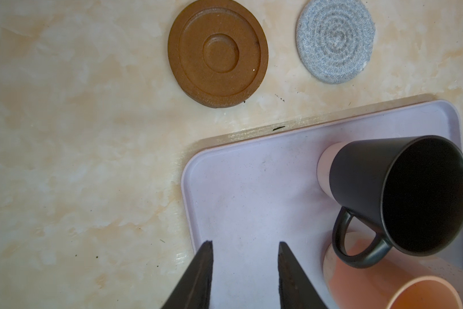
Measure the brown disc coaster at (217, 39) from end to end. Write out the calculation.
True size ≈ 10.8 cm
Opposite edges: (173, 74), (262, 29)
Size in the image = √((262 − 173)² + (74 − 29)²) = 100 px
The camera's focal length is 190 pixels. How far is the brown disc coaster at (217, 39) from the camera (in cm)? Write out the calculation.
Depth = focal length × true size ÷ size in the image = 190 × 10.8 ÷ 100 = 20.5 cm
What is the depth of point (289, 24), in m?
0.233
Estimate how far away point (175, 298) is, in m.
0.061
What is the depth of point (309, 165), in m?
0.241
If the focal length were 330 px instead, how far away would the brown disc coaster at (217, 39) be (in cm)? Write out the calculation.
Depth = focal length × true size ÷ size in the image = 330 × 10.8 ÷ 100 = 35.6 cm
